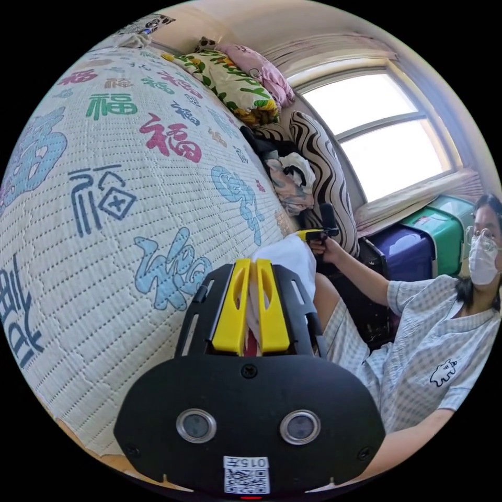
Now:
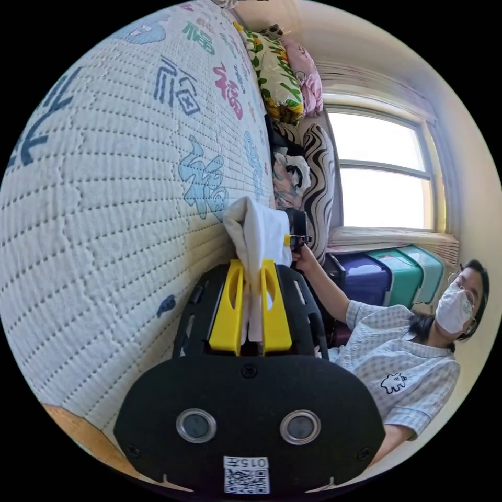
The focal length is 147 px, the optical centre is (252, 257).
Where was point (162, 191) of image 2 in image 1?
[130, 317]
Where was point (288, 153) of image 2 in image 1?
[280, 155]
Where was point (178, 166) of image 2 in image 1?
[135, 284]
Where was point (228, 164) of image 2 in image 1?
[197, 228]
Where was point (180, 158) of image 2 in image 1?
[133, 274]
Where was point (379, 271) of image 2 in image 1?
[419, 239]
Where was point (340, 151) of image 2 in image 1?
[331, 127]
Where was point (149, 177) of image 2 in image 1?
[115, 315]
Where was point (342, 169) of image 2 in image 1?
[342, 144]
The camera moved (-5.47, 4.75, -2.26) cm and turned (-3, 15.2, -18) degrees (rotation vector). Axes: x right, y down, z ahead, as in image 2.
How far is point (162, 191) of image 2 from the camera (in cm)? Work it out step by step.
In image 1: (130, 317)
Lens distortion: too large to triangulate
Estimated depth ≈ 7.3 cm
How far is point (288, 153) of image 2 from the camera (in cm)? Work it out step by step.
In image 1: (280, 155)
Lens distortion: too large to triangulate
Estimated depth ≈ 61.1 cm
